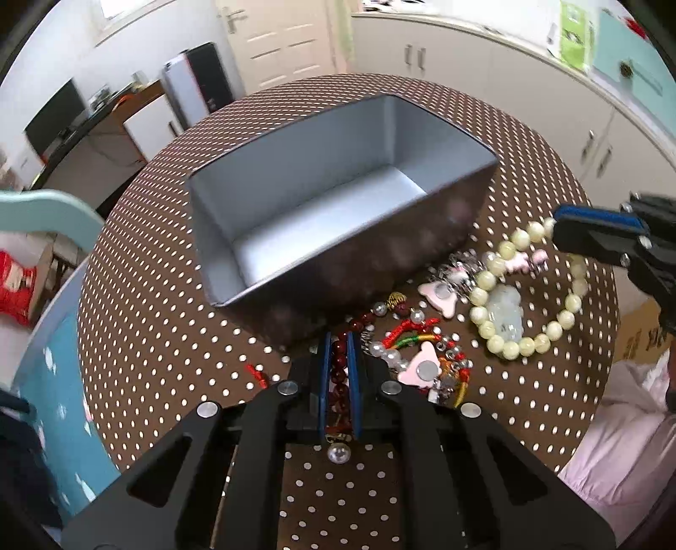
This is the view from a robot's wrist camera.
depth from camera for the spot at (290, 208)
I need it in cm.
~17.6 cm
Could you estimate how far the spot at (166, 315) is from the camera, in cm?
~14.5 cm
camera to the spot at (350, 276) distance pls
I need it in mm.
~103 mm
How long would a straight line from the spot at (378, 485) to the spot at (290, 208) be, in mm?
~175 mm
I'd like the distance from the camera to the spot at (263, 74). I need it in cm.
~151.2 cm
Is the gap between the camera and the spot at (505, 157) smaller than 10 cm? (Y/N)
N
